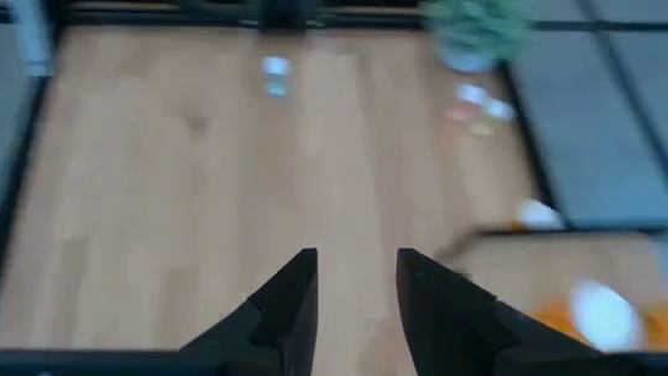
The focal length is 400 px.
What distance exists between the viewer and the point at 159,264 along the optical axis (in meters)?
0.476

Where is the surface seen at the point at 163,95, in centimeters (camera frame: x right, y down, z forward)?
(-25.8, -13.9, 58.3)

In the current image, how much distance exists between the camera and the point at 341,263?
508 millimetres

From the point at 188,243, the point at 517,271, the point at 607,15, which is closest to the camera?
the point at 517,271

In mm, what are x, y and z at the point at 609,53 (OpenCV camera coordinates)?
(1339, -654, 1977)

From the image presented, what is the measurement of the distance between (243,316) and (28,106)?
25.79 inches

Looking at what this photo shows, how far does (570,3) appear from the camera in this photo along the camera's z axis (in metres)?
2.116

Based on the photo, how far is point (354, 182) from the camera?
0.562 m

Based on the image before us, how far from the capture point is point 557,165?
1643 mm

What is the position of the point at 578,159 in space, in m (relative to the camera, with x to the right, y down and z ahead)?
(1.009, -0.118, 1.669)

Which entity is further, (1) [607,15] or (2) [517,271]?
(1) [607,15]

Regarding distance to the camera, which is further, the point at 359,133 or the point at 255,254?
the point at 359,133

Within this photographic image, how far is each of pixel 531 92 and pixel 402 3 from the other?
1337 mm

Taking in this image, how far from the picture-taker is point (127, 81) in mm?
587

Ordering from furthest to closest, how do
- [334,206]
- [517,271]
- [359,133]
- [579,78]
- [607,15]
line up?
[607,15], [579,78], [359,133], [334,206], [517,271]

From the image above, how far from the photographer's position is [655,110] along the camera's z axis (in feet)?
6.047

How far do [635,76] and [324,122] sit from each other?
6.583 ft

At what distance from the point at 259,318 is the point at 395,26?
71.2cm

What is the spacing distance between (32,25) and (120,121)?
0.188 m

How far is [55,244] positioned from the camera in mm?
470

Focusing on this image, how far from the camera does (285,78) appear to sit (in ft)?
2.051

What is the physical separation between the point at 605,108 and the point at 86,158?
6.719 feet
